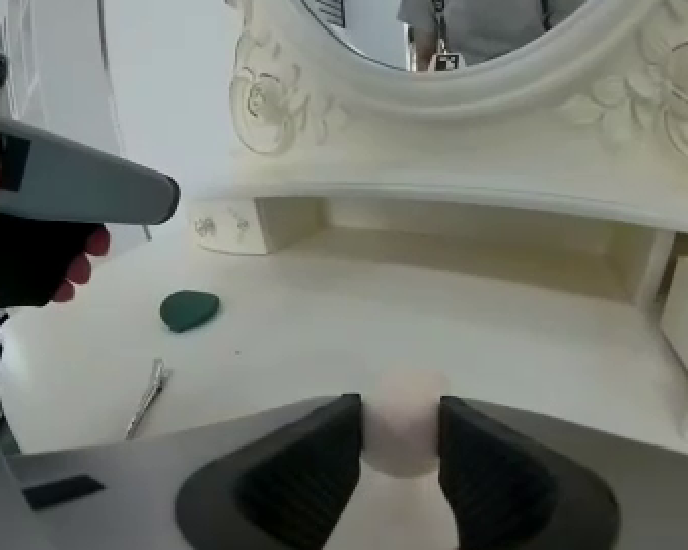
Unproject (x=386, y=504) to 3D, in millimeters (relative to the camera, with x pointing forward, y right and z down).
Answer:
(118, 15, 101)

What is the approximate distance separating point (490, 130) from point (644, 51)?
0.553 ft

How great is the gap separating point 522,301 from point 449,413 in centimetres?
17.0

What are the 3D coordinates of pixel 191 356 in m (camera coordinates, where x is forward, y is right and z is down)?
(0.234, -0.120, 0.064)

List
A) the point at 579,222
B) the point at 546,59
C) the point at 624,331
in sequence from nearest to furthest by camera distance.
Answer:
the point at 624,331 < the point at 546,59 < the point at 579,222

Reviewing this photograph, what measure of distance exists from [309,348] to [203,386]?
7.7cm

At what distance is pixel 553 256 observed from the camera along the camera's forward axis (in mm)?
268

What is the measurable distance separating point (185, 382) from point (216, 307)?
0.09 metres

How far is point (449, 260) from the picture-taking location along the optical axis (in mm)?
298

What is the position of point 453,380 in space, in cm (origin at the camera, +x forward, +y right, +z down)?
(17.1, 6.4, 6.5)

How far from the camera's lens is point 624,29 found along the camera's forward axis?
140mm

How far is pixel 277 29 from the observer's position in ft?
1.06

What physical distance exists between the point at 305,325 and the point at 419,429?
159mm

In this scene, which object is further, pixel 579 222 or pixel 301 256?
pixel 301 256

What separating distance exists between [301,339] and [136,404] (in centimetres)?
12.6

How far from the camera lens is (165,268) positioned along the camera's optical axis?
1.307ft

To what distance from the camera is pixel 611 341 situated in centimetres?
15.9

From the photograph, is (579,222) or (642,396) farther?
(579,222)

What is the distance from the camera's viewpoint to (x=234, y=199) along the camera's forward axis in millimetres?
350

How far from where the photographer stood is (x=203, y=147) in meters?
0.66

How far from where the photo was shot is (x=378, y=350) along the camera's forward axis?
0.21m

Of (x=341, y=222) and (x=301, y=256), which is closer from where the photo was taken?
(x=301, y=256)

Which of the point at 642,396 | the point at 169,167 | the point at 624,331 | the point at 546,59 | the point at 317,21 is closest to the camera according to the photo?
the point at 642,396
